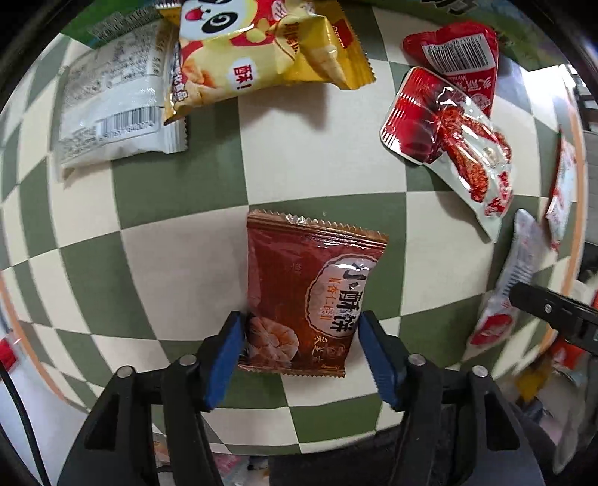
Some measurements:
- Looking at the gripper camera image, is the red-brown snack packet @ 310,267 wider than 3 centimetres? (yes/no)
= yes
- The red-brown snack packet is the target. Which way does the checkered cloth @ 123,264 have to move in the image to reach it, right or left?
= right
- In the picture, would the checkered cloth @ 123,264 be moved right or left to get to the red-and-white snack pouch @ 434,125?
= right
